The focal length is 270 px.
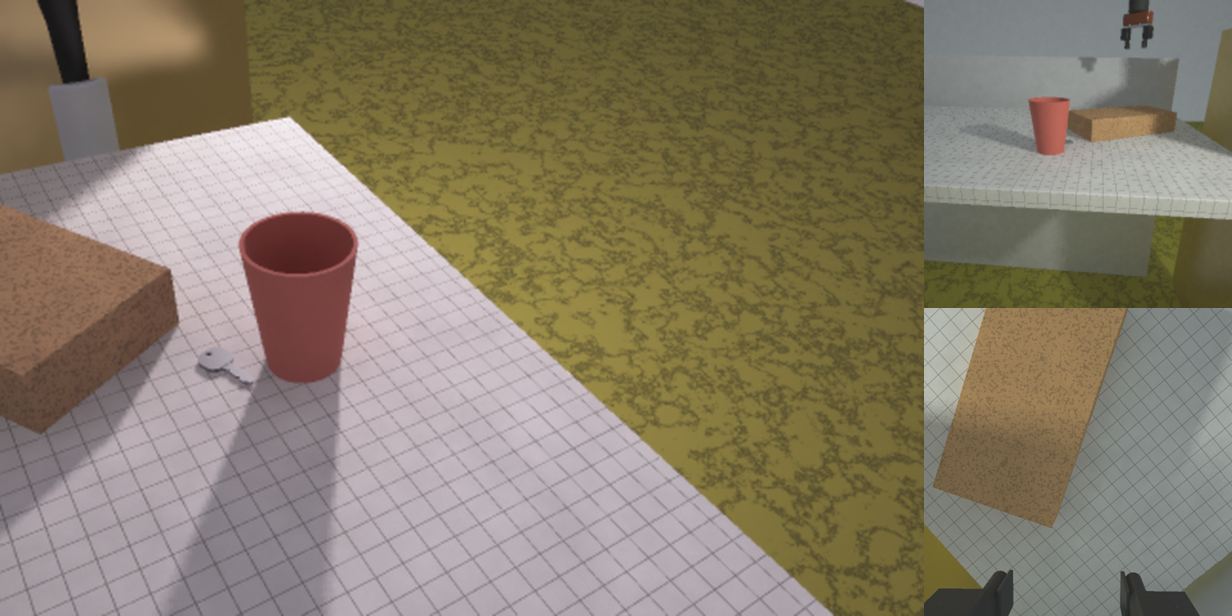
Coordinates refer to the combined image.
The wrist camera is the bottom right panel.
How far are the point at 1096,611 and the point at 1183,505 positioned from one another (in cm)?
17.4

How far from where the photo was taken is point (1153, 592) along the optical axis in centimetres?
9.7

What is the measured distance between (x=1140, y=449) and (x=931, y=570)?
428 millimetres

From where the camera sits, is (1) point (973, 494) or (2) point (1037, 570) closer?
(1) point (973, 494)

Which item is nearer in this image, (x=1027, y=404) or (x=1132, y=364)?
(x=1027, y=404)

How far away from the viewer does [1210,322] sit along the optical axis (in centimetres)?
31.3

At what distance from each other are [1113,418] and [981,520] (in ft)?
0.680

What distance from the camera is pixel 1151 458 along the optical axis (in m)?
0.329

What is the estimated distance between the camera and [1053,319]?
0.272 meters

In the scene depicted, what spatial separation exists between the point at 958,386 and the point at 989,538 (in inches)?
7.58

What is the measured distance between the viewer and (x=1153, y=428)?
32.6 cm

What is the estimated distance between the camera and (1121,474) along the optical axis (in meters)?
0.333

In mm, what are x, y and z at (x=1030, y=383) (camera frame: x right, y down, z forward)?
(-48, -79, 278)

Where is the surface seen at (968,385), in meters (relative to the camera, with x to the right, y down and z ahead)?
(-0.112, -0.079, 0.282)

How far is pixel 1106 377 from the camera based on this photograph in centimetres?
32.5

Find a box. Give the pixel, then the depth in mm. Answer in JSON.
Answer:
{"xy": [1027, 407], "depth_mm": 280}

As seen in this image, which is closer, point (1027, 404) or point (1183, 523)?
point (1027, 404)

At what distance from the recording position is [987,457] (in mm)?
287
